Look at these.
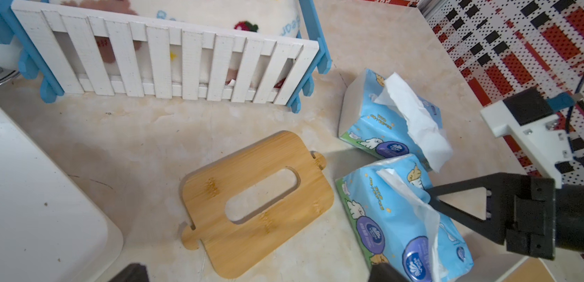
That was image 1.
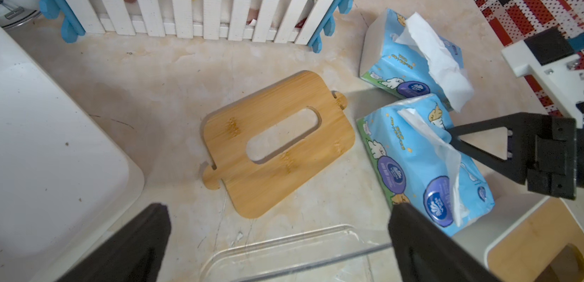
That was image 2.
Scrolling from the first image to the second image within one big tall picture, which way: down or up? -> Down
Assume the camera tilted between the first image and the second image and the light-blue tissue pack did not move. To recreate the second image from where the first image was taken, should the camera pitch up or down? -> Down
